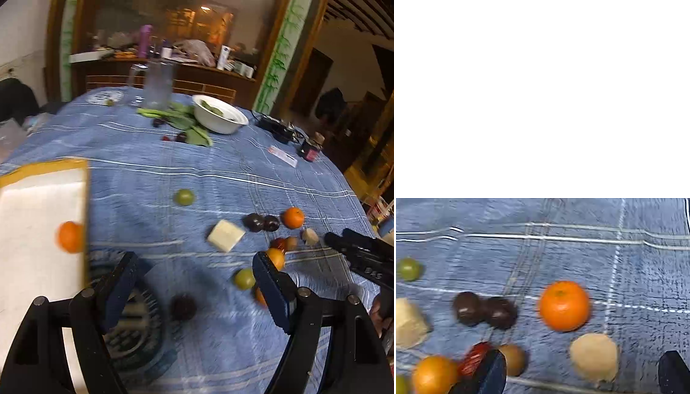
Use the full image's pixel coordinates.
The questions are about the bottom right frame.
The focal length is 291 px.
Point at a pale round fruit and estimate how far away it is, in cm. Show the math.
Position in the image: (595, 356)
Endpoints: (569, 358), (619, 358)
Span in pixels = 619 − 569 = 50 px
True span ≈ 3.0 cm
Distance from the camera = focal length × true span ÷ span in pixels = 291 × 3.0 ÷ 50 = 17.5 cm
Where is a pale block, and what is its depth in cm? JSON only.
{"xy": [406, 323], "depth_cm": 18.8}
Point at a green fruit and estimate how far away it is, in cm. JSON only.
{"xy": [409, 268], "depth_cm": 25.6}
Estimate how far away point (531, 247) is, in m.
0.273
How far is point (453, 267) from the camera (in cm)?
26.6
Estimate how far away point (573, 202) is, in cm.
31.5
